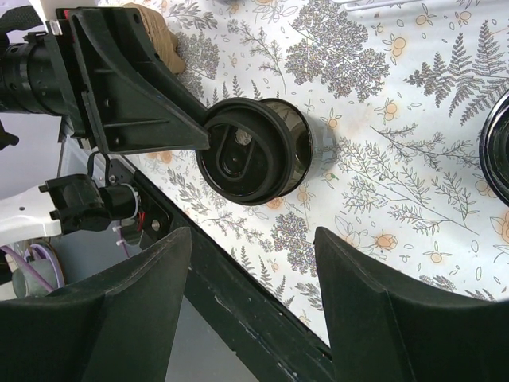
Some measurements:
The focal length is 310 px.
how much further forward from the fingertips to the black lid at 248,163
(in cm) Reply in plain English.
Projected onto the approach axis, the distance from the fingertips to the black lid at 248,163 comes to 9.3 cm.
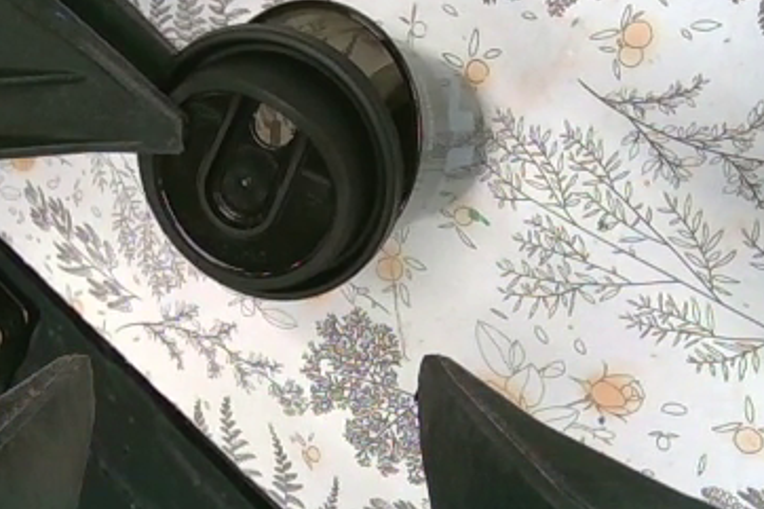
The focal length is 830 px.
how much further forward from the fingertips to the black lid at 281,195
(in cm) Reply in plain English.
Projected onto the approach axis, the distance from the fingertips to the black lid at 281,195 comes to 9.8 cm.
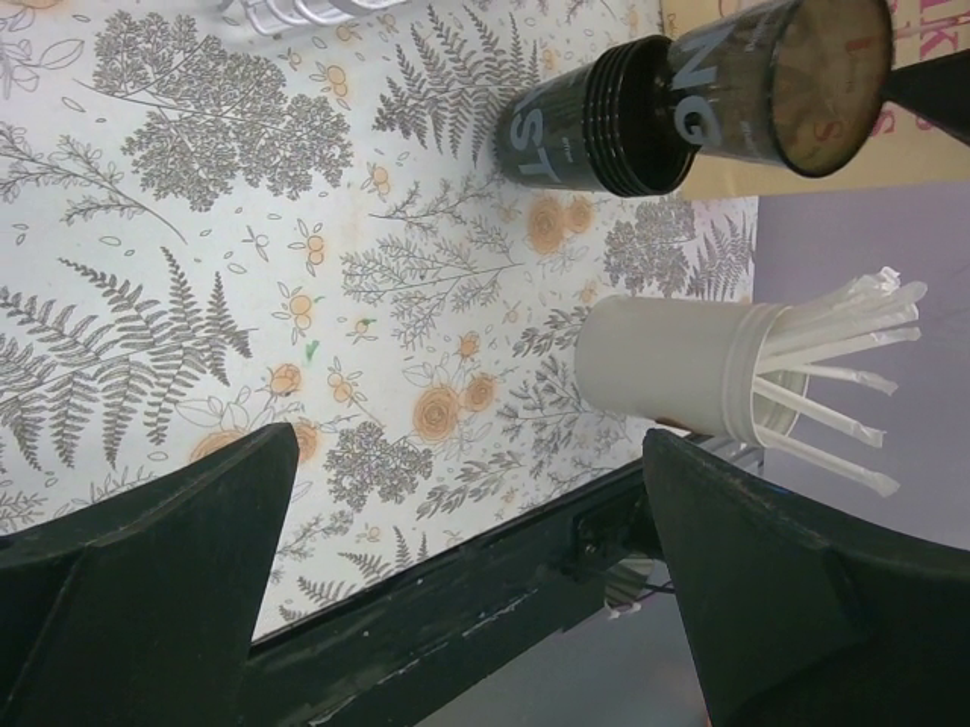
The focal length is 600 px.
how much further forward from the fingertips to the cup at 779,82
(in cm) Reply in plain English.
Projected onto the approach axis, the distance from the fingertips to the cup at 779,82 comes to 17.8 cm.
